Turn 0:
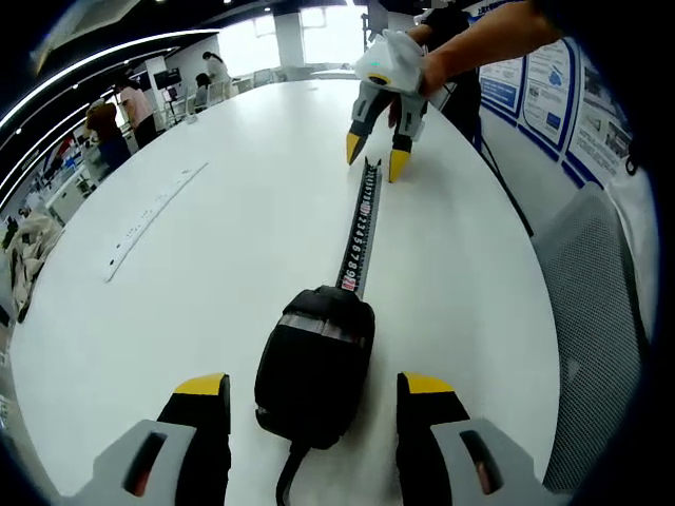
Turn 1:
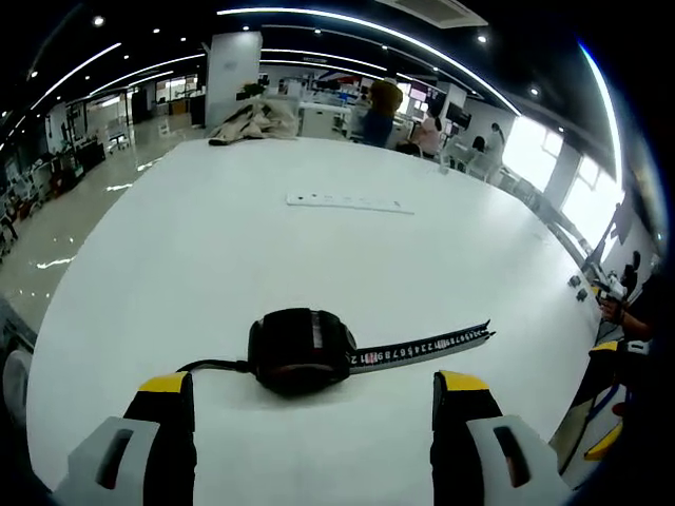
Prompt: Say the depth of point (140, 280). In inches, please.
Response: It's roughly 9.4 inches from the lens.

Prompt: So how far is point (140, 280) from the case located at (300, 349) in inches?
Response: Around 10.4 inches.

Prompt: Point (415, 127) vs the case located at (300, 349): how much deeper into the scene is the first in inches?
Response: About 104.9 inches.

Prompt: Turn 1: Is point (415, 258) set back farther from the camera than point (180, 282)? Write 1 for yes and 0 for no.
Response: 1

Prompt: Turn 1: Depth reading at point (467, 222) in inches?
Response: 21.0 inches from the camera.

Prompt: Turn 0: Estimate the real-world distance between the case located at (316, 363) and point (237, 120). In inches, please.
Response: About 29.8 inches.

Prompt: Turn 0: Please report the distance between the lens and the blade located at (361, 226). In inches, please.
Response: That's 9.0 inches.

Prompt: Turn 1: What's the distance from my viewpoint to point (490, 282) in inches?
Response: Roughly 14.4 inches from the viewpoint.

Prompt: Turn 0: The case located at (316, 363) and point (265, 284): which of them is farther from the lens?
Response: Point (265, 284) sits farther back.

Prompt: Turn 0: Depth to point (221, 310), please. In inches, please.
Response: Roughly 7.2 inches.

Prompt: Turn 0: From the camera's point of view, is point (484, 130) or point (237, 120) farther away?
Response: Looks like point (484, 130).

